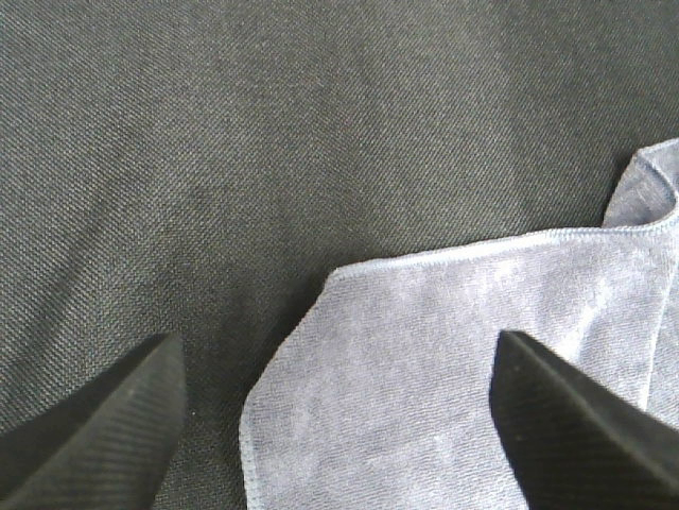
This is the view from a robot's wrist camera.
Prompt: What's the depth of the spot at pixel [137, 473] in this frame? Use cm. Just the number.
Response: 9.4

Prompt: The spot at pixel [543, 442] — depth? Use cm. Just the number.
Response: 9.7

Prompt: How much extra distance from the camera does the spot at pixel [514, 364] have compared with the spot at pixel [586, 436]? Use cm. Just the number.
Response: 2.6

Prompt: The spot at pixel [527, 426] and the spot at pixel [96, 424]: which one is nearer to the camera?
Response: spot at pixel [96, 424]

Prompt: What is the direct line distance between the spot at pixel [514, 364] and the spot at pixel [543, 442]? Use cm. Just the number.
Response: 1.6

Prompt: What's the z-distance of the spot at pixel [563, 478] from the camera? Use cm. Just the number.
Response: 9.0

